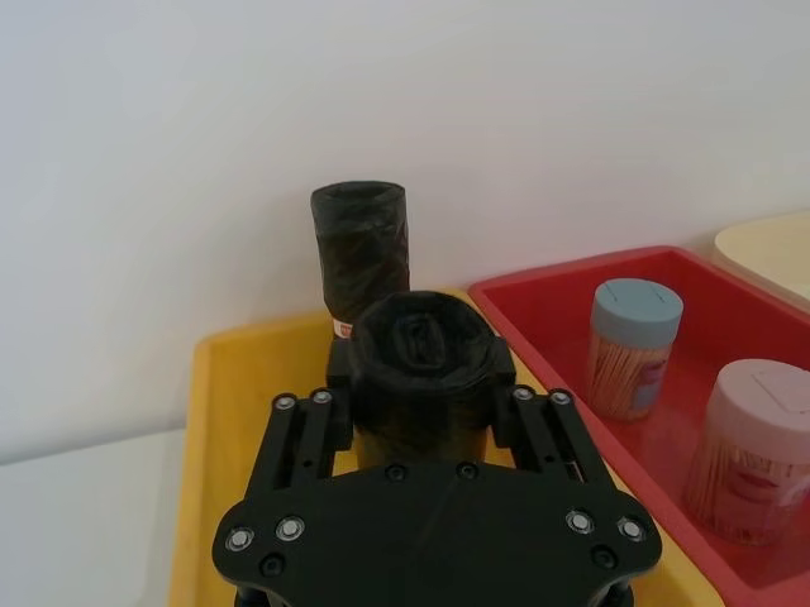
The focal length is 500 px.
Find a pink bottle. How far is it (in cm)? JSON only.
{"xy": [749, 473], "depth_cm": 22.3}
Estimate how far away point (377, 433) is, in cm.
15.5
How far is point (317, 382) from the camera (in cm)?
32.3
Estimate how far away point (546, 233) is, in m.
0.366
